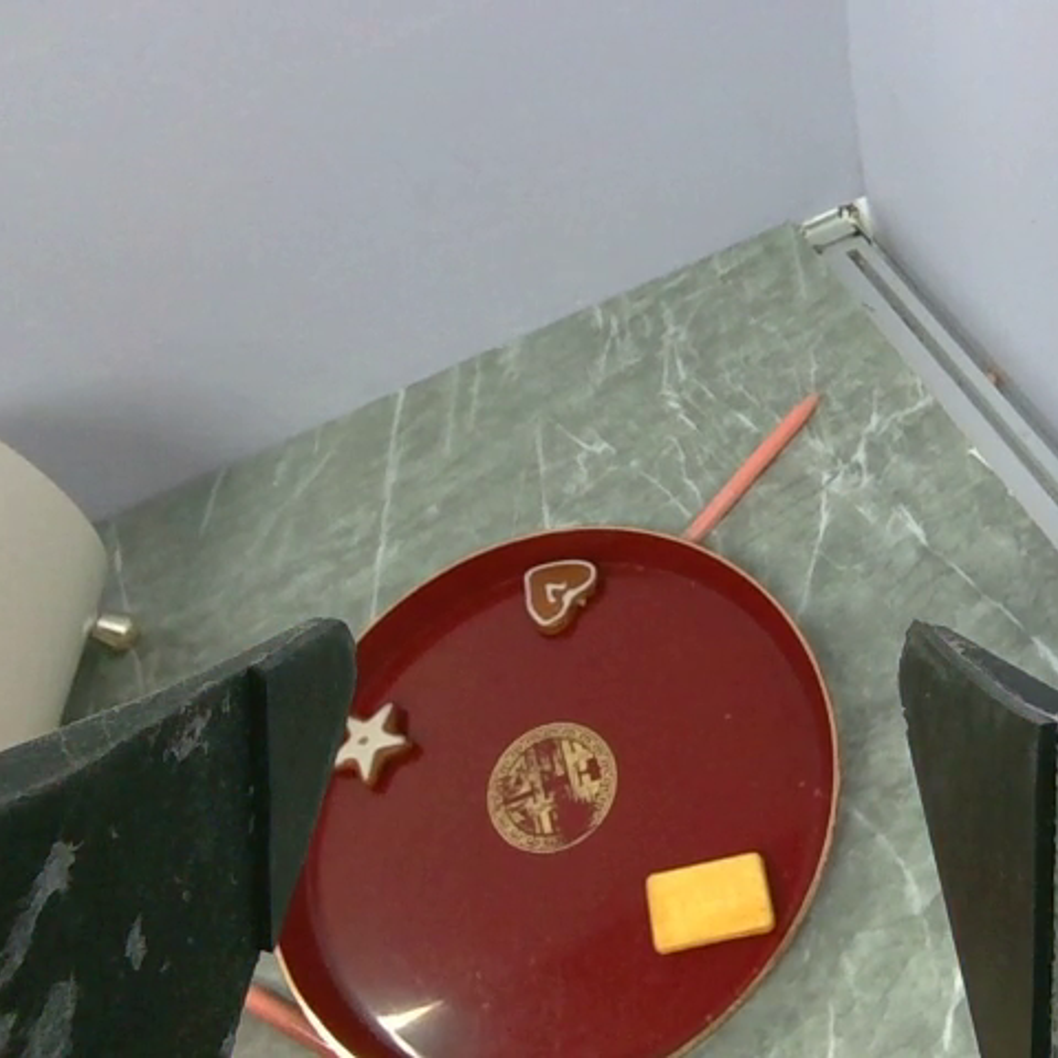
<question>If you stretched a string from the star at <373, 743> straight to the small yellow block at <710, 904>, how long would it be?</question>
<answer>The distance is about 21.1 cm.</answer>
